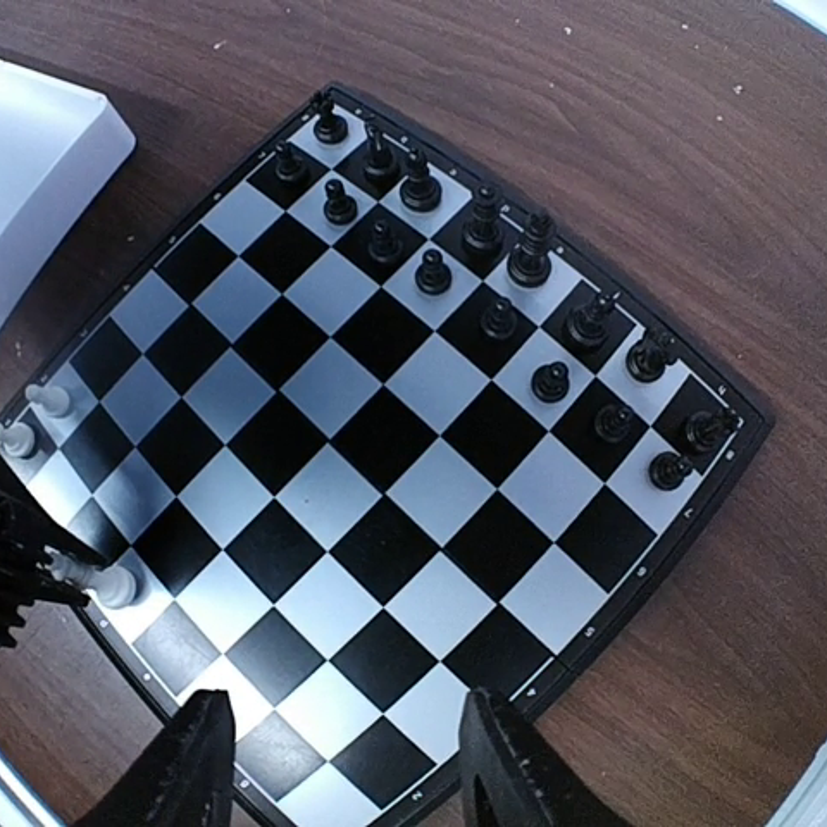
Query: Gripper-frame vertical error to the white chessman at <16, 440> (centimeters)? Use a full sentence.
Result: The up/down move of the end effector in its own frame that lines it up with the white chessman at <16, 440> is 3.2 centimeters down.
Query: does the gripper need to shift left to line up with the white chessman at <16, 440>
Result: Yes
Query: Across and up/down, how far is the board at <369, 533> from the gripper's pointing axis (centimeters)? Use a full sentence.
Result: Aligning the claw with the board at <369, 533> in the gripper's frame takes 1.0 centimeters to the right and 5.0 centimeters down.
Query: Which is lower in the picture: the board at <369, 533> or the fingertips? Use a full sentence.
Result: In the picture, the fingertips appear lower than the board at <369, 533>.
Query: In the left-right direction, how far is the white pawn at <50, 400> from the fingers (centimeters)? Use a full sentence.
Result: The TCP must translate sideways to align with the white pawn at <50, 400>, by 14.0 centimeters to the left.
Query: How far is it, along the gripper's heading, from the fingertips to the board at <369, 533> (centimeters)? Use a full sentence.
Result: The remaining forward travel before the fingers are even with the board at <369, 533> is 12.7 centimeters.
